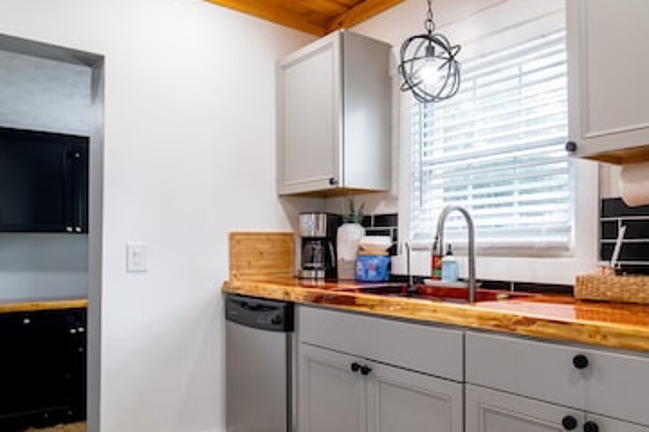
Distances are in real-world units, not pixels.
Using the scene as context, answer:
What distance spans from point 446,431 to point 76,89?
11.2 feet

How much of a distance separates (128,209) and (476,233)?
170 centimetres

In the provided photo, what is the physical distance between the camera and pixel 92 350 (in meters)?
2.84

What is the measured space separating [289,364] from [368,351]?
57cm

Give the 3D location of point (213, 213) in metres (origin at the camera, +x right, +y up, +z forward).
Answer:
(-0.59, 0.00, 3.12)

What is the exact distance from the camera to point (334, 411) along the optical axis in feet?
7.16

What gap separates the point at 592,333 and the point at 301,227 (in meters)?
2.17

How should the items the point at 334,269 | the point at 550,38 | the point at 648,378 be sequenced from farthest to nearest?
1. the point at 334,269
2. the point at 550,38
3. the point at 648,378

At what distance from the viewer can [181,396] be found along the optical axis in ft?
9.67

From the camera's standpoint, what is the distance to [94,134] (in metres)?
2.95

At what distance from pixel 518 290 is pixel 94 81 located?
7.56 feet

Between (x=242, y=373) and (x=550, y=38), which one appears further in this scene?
(x=242, y=373)

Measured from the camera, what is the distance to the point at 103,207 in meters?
2.81

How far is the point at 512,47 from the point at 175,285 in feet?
6.57

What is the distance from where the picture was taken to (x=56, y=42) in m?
2.76

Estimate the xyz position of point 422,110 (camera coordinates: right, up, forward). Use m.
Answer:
(0.52, 0.54, 2.90)

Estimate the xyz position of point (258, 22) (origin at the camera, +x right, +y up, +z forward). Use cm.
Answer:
(-36, 110, 337)

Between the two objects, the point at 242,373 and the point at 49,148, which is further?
the point at 49,148

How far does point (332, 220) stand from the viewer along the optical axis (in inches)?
130

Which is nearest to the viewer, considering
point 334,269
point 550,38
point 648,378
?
point 648,378

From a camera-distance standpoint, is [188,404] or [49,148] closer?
[188,404]

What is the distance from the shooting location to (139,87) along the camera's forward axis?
116 inches

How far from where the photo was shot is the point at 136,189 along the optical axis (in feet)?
9.52
